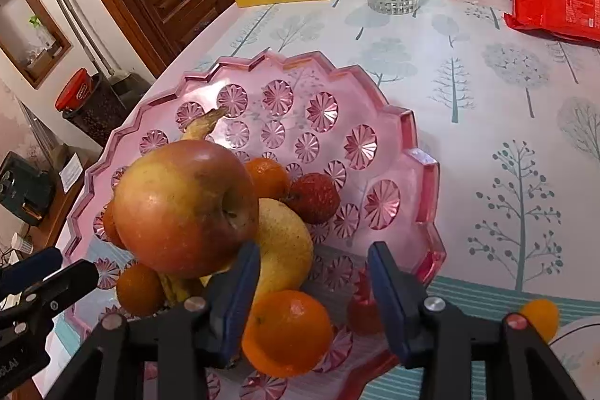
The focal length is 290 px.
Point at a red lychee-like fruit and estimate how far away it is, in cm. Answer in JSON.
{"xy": [314, 197], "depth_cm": 17.9}
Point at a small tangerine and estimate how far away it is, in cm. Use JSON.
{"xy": [539, 315], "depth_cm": 11.8}
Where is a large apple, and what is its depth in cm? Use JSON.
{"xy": [184, 204], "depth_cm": 9.7}
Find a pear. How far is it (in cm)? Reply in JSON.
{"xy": [281, 244], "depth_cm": 14.6}
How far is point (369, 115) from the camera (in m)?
0.178
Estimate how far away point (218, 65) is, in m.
0.231
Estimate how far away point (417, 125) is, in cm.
23.5
